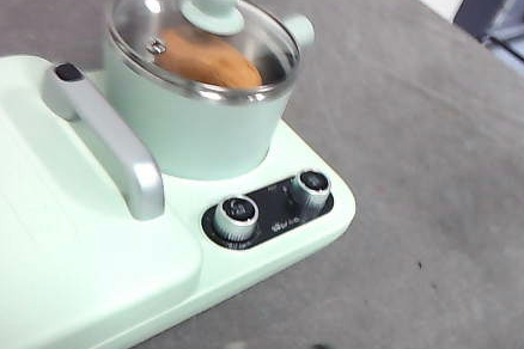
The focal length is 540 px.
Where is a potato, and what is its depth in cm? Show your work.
Location: (209, 62)
Edges: (165, 47), (261, 76)
Size in pixels = √((261 - 165)² + (76 - 47)²) = 100 px
Physical size ≈ 8.0 cm
Distance from the camera = focal length × physical size / size in pixels = 540 × 8.0 / 100 = 43.2 cm
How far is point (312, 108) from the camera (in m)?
0.677
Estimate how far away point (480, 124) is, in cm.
76.7
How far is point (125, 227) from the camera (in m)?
0.360
